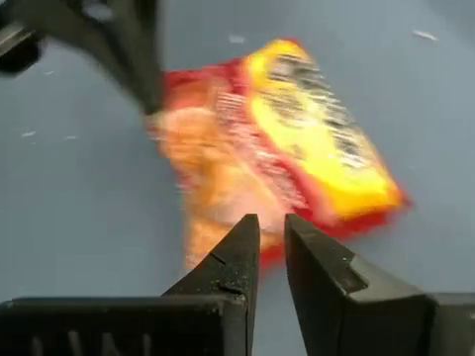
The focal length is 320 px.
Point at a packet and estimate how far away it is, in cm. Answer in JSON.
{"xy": [267, 148], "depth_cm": 16.9}
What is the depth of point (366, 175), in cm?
16.0
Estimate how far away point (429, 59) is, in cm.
21.2
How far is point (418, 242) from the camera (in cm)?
17.5
